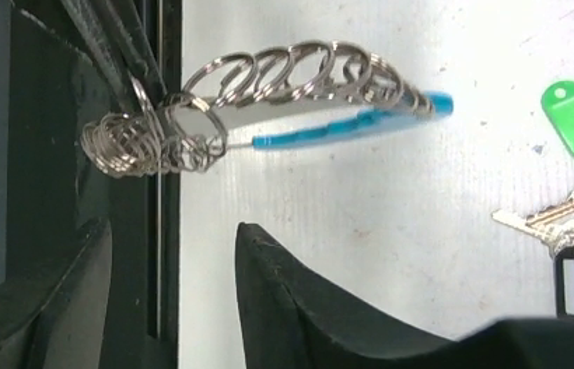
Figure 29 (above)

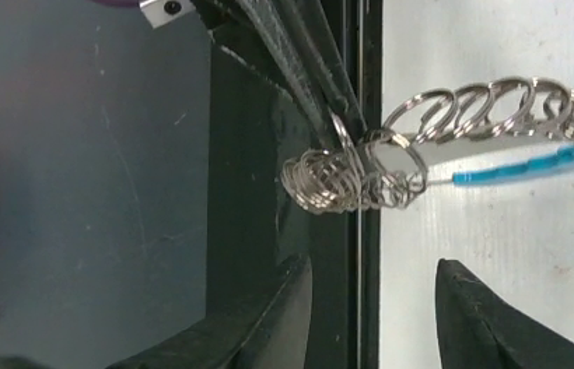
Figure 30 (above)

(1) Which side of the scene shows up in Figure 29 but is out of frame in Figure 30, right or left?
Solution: right
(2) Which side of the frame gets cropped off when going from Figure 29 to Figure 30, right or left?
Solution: right
